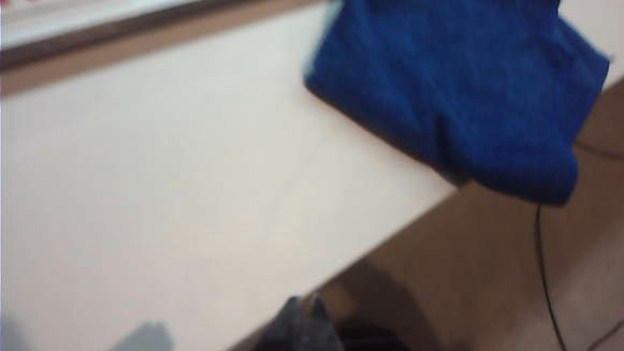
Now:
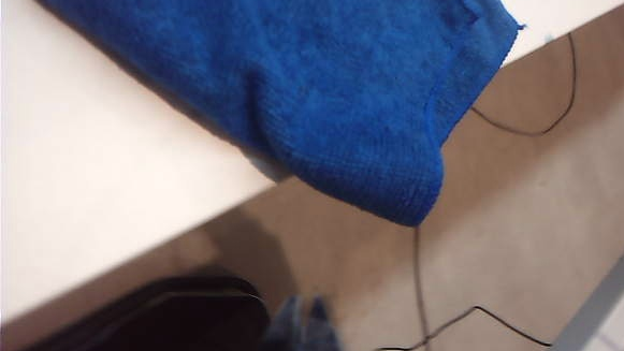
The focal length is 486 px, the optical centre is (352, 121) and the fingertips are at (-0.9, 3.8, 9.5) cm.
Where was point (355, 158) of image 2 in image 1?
[513, 161]
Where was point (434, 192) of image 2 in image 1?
[573, 178]
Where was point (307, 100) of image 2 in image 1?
[472, 129]
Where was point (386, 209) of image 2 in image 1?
[541, 193]
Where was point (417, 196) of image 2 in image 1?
[562, 182]
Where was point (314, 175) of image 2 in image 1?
[488, 175]
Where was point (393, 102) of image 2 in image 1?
[527, 125]
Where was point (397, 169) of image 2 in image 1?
[544, 165]
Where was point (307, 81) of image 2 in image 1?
[468, 118]
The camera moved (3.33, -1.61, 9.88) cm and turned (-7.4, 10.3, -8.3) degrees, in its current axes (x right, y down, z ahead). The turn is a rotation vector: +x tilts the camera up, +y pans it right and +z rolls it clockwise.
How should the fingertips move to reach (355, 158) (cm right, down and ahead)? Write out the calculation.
Match in image 1: (513, 161)
Lens distortion: small
Corrected for the turn = (513, 161) rotated by (7.4, -10.3, 8.3) degrees = (418, 113)
Shift in x = 418 - 355 = 63 px
Pixels from centre = 418 - 352 = 66 px
Depth = (focal length * move right - pixels from centre * move ahead) / shift = (486 * 3.33 - 66 * 9.88) / 63 = (1618.38 - 652.08) / 63 = 966.3 / 63 = 15.3 cm
Right of the camera = (x - centre x) * depth / focal length = (355 - 352) * 15.3 / 486 = 0.1 cm
Down from the camera = (y - centre y) * depth / focal length = (158 - 121) * 15.3 / 486 = 1.2 cm
From the fingertips = (right, down, depth) - fingertips = (0.1, 1.2, 15.3) - (-0.9, 3.8, 9.5) = (1.0, -2.6, 5.8) cm
Would the fingertips close on that exact spot? no
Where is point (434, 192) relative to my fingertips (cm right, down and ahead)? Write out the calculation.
Match in image 1: (573, 178)
Lens distortion: small
Corrected for the turn = (573, 178) rotated by (7.4, -10.3, 8.3) degrees = (468, 137)
Shift in y = 137 - 192 = -55 px
Pixels from centre = 137 - 121 = 16 px
Depth = (focal length * move down - pixels from centre * move ahead) / shift = (486 * (-1.61) - 16 * 9.88) / (-55) = (-782.46 - 158.08) / (-55) = -940.54 / (-55) = 17.1 cm
Right of the camera = (x - centre x) * depth / focal length = (434 - 352) * 17.1 / 486 = 2.9 cm
Down from the camera = (y - centre y) * depth / focal length = (192 - 121) * 17.1 / 486 = 2.5 cm
From the fingertips = (right, down, depth) - fingertips = (2.9, 2.5, 17.1) - (-0.9, 3.8, 9.5) = (3.8, -1.3, 7.6) cm
Would the fingertips close on that exact spot? no
